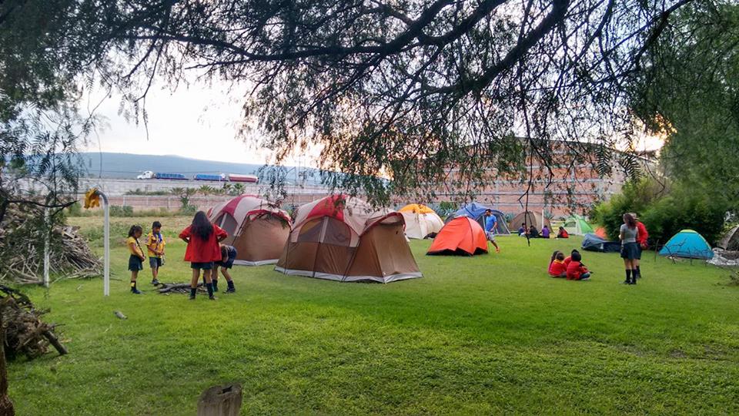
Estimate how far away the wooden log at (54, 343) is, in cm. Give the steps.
Endpoints: (45, 330), (65, 355)
Real span ~ 33.9 cm
Span in pixels = sqrt((65 - 45)**2 + (355 - 330)**2) = 32 px
Focal length ~ 530 px
Depth = focal length * real span / span in pixels = 530 * 33.9 / 32 = 561.5 cm
